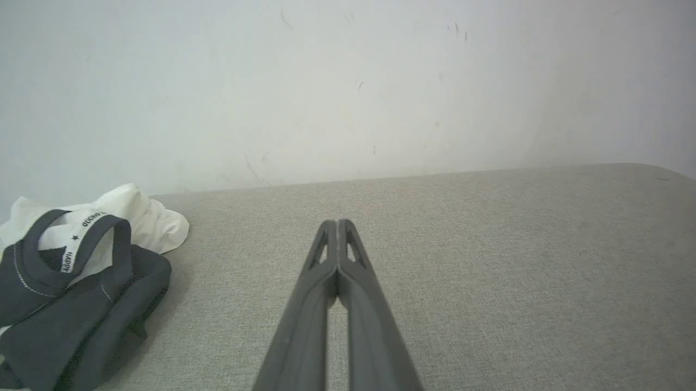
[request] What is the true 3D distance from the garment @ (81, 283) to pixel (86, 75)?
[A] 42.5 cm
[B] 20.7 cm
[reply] A
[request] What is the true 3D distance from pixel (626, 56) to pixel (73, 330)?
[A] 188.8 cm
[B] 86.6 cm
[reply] B
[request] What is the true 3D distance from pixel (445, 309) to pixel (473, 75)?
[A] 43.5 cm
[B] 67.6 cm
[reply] A
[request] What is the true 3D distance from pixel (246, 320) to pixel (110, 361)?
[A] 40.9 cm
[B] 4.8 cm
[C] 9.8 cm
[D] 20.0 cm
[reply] C
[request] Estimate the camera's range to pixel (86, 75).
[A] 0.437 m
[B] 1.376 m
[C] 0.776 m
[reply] A
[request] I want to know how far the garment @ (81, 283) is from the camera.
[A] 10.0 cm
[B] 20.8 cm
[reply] B
